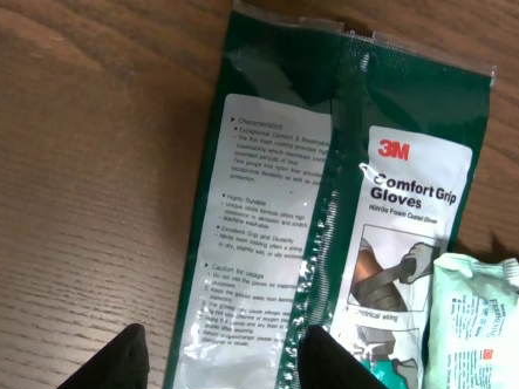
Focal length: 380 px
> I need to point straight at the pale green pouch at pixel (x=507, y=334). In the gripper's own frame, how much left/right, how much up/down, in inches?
right 5.5 inches / down 2.4 inches
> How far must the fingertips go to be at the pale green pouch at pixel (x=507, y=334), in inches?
6.6 inches
